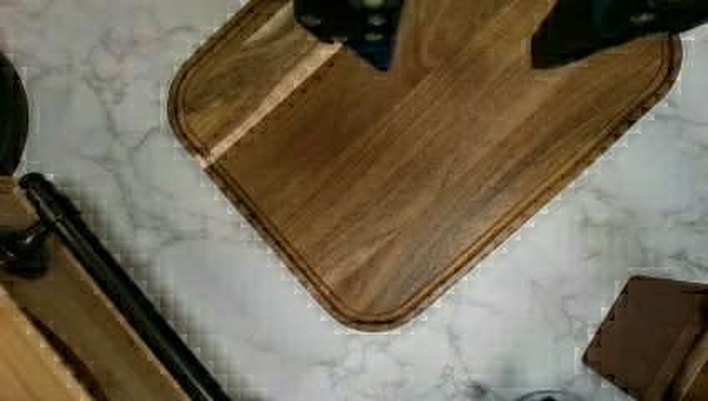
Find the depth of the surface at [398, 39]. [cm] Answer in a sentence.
From the lens, the surface at [398, 39] is about 46.2 cm away.
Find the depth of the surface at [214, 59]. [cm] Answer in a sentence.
From the lens, the surface at [214, 59] is about 47.8 cm away.
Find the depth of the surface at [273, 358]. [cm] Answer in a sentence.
From the lens, the surface at [273, 358] is about 46.3 cm away.
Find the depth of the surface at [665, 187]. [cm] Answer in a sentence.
From the lens, the surface at [665, 187] is about 44.6 cm away.
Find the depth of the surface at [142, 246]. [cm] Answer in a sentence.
From the lens, the surface at [142, 246] is about 48.2 cm away.
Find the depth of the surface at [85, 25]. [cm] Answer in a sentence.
From the lens, the surface at [85, 25] is about 50.5 cm away.
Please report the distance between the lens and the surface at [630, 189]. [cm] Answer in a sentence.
The camera sees the surface at [630, 189] at a depth of 44.8 cm.
